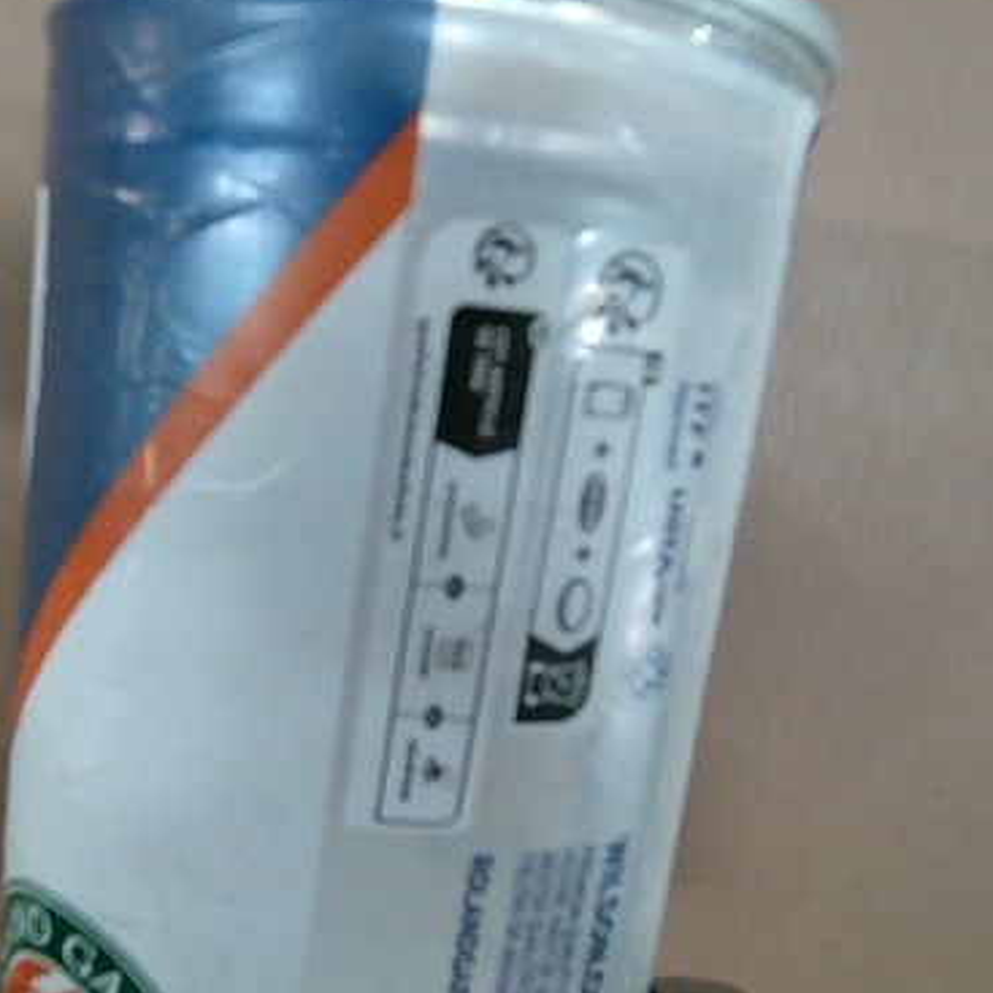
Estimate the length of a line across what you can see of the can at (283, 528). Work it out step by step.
Real span ≈ 6.7 cm
Endpoints: (28, 516), (728, 550)
Apparent span = √((728 - 28)² + (550 - 516)²) = 701 px
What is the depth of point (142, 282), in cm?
8.7
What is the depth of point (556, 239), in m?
0.08
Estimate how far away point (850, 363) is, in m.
0.17
